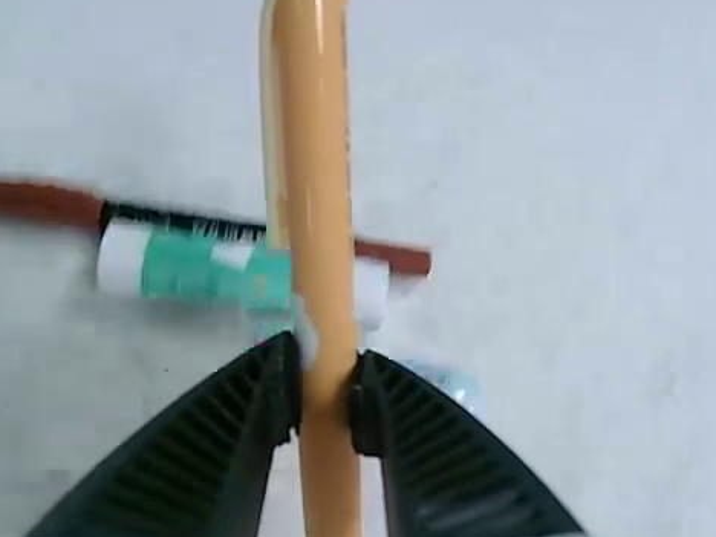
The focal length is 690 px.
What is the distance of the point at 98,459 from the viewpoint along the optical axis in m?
0.185

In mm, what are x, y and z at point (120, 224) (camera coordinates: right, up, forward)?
(-69, 13, 200)

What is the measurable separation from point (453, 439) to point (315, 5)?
2.93 inches

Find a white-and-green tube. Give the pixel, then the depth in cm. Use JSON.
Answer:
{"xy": [204, 266], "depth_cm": 19.1}

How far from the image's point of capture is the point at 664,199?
0.249m

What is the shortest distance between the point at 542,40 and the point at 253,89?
11.8cm

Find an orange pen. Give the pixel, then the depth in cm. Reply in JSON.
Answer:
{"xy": [311, 112], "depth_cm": 11.9}

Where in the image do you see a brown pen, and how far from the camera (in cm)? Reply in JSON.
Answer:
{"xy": [35, 199], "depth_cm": 20.2}

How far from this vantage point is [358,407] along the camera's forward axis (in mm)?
125

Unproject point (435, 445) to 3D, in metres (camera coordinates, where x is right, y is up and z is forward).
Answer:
(0.011, -0.026, 0.103)

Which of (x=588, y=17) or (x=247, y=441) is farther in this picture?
(x=588, y=17)

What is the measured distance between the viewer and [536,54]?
27.1cm

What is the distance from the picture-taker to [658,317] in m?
0.228

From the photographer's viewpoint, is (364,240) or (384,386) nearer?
(384,386)

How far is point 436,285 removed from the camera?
222 mm

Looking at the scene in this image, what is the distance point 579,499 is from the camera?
20.0 cm

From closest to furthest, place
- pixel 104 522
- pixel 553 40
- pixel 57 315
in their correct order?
pixel 104 522, pixel 57 315, pixel 553 40

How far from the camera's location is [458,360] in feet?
0.698

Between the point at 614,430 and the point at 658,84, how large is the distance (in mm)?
143

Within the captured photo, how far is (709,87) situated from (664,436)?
5.76 inches
